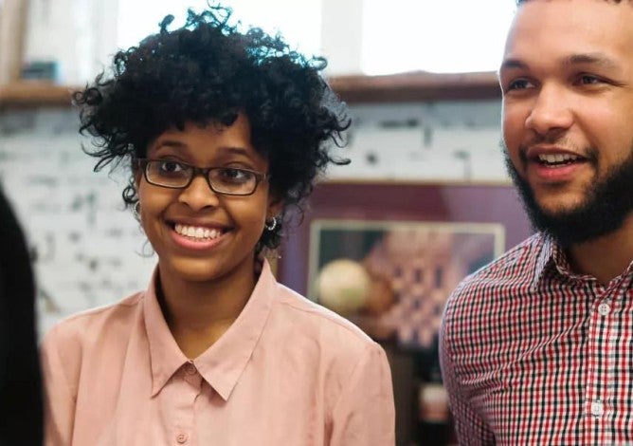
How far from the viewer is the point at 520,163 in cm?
154

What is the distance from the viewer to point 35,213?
2861mm

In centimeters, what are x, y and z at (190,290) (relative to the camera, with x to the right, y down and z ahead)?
(-20, 11, 151)

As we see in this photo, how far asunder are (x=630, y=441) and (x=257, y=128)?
75cm

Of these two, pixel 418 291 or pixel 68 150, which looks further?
pixel 68 150

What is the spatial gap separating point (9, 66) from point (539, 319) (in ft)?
6.23

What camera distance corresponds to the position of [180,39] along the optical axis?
4.98 feet

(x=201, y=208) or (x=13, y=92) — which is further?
(x=13, y=92)

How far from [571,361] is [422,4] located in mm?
1409

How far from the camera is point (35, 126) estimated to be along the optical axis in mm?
2842

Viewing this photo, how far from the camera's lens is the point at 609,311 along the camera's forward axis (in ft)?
4.85

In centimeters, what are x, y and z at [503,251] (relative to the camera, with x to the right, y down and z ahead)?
(47, 7, 235)

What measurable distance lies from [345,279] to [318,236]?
137 mm

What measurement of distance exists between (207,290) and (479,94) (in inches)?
45.3

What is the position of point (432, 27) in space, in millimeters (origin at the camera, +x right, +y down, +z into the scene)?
(326, -546, 2609)

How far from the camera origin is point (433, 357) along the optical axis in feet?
7.73

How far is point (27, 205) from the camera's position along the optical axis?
2869 mm

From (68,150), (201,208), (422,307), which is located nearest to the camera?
(201,208)

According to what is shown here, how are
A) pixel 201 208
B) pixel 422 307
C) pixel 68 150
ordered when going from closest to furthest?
1. pixel 201 208
2. pixel 422 307
3. pixel 68 150

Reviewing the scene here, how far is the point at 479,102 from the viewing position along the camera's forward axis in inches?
95.3

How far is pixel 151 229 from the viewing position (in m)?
1.46

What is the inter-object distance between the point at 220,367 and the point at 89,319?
27 centimetres

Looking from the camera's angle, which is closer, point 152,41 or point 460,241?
point 152,41
